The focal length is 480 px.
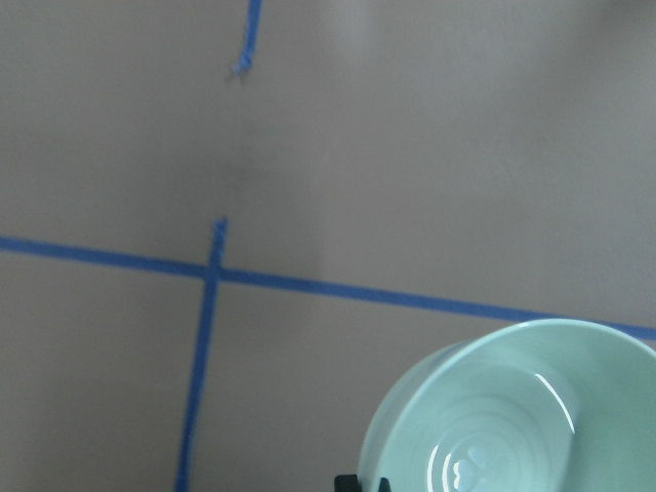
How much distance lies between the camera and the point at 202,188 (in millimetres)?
377

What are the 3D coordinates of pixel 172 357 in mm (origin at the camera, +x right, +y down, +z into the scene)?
(-115, 80, 352)

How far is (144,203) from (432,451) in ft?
0.92

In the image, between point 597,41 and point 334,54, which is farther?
point 597,41

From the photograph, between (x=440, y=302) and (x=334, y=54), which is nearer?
(x=440, y=302)

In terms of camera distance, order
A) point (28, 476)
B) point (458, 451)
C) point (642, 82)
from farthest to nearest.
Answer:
point (642, 82) > point (28, 476) > point (458, 451)

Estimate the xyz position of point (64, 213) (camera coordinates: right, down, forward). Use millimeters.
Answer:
(-202, -27, 363)

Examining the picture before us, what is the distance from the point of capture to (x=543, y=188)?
1.334ft

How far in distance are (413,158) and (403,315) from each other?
131mm

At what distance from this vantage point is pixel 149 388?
0.35 m

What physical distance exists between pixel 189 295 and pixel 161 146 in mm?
122

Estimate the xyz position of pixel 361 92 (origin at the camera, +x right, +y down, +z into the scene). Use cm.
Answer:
(2.8, -13.3, 40.5)

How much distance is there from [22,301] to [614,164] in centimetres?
49.4

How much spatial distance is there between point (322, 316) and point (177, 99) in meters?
0.21

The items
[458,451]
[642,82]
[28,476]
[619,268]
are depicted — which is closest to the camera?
[458,451]

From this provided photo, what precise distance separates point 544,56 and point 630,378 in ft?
1.12

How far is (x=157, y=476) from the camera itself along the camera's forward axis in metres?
0.34

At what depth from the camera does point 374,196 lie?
0.39 m

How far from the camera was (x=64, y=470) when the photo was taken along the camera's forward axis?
332mm

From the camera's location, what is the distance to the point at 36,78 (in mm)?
380

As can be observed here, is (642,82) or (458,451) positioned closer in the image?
(458,451)

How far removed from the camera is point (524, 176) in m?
0.41

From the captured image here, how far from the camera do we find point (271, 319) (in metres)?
0.36
